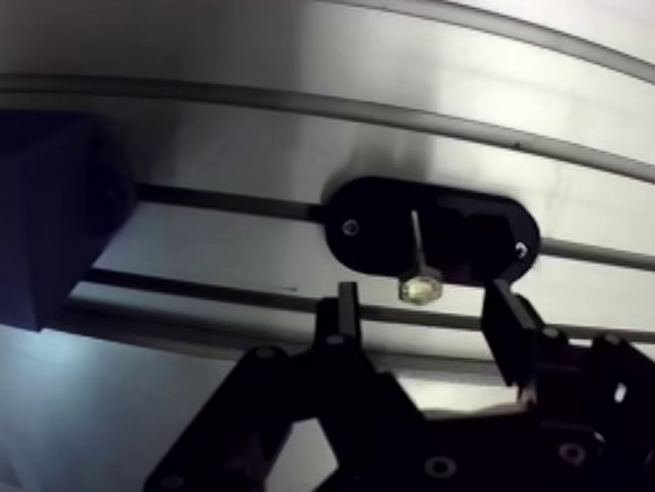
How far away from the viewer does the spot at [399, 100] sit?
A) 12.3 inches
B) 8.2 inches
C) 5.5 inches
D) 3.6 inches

B

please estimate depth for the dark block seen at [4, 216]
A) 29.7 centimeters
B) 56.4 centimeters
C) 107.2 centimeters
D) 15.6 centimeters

D

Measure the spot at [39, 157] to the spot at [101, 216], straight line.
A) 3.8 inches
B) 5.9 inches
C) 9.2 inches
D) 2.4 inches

D

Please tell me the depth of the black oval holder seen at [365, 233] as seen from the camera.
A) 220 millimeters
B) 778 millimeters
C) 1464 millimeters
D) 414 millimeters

A

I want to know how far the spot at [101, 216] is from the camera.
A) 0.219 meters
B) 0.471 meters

A

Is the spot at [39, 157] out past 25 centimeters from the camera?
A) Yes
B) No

B

